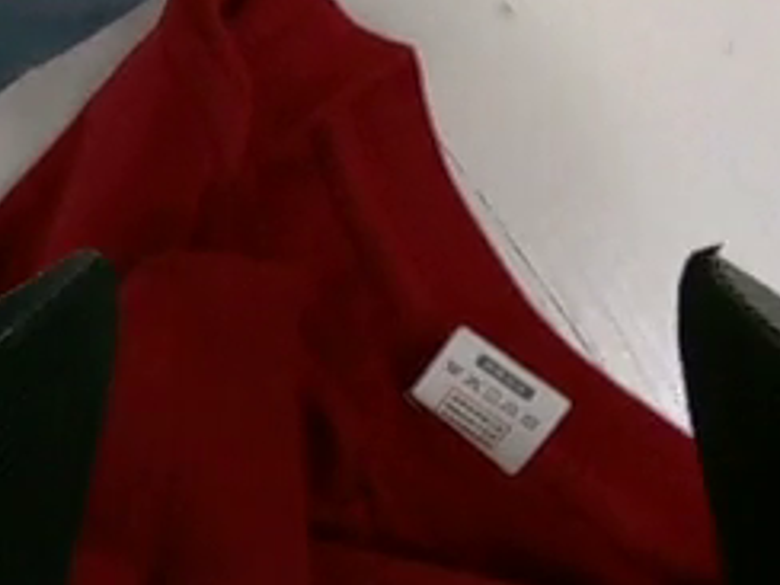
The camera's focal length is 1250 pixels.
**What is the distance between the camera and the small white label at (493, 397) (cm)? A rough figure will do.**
It's 24 centimeters away.

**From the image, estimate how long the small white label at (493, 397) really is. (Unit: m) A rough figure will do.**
About 0.03 meters, I think.

